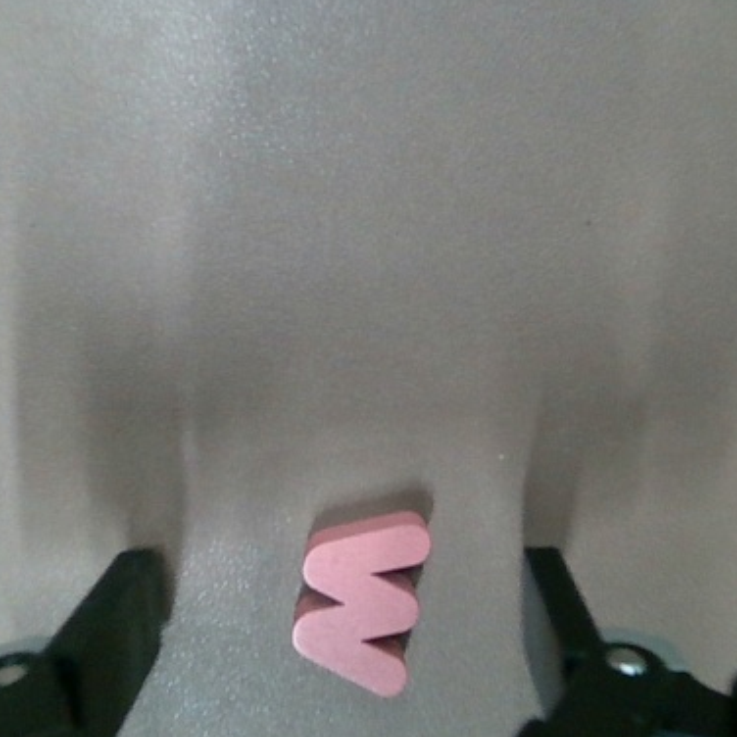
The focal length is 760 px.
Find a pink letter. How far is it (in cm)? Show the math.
Position in the image: (349, 559)
Opposite edges: (346, 676), (373, 517)
Apparent size = sqrt((373 - 346)^2 + (676 - 517)^2) = 161 px
Real size ≈ 3.2 cm
Distance from the camera = focal length * real size / apparent size = 760 * 3.2 / 161 = 15.1 cm
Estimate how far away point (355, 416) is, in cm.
15.2
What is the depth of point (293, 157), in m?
0.145
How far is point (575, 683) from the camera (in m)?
0.104
